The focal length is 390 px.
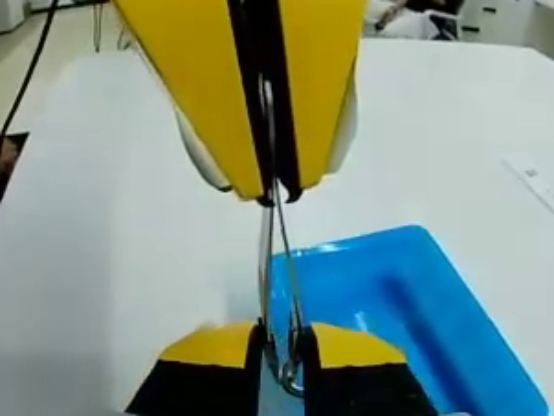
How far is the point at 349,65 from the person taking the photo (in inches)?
2.30

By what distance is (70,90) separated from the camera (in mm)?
502

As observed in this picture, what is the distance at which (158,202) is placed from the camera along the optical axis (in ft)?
1.128

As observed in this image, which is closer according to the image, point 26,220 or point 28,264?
point 28,264

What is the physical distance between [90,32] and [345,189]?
3.458 m

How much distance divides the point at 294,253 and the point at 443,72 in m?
0.563

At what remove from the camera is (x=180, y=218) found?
0.331m

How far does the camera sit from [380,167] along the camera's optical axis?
0.405 metres

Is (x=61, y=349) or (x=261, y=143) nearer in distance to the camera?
(x=261, y=143)

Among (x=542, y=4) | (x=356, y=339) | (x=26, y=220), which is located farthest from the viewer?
(x=542, y=4)

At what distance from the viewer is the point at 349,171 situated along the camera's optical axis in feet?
1.303

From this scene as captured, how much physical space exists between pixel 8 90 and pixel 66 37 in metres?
1.060

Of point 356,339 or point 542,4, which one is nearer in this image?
point 356,339

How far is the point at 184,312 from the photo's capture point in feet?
0.864

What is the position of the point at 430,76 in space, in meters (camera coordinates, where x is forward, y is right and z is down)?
(0.614, 0.270, -0.225)

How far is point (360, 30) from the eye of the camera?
0.058m

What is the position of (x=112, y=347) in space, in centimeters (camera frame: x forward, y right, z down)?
(23.5, -10.9, 9.7)

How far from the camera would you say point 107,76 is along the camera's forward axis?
1.789 ft

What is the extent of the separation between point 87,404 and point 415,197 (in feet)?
1.100

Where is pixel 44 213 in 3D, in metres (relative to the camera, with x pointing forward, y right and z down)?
(0.318, -0.216, 0.012)

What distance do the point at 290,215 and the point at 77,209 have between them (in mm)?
197

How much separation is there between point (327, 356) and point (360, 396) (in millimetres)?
18

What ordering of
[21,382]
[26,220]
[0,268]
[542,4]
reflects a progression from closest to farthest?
[21,382]
[0,268]
[26,220]
[542,4]
